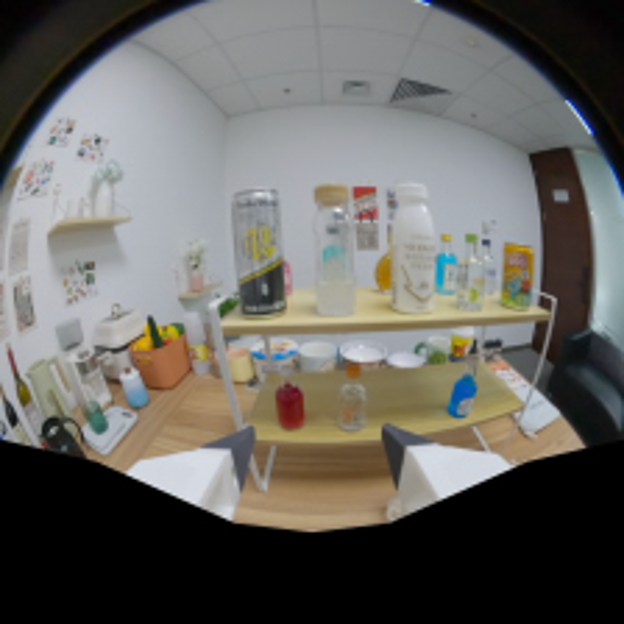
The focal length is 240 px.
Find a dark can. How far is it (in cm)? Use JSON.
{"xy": [260, 252], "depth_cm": 24.7}
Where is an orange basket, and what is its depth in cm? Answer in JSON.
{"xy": [162, 360], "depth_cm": 63.4}
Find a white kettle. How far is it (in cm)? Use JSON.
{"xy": [118, 335], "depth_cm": 61.2}
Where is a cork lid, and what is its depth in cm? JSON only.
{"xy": [330, 193], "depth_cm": 23.3}
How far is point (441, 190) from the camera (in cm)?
178.3
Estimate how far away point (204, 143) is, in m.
1.398
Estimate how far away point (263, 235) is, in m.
0.242
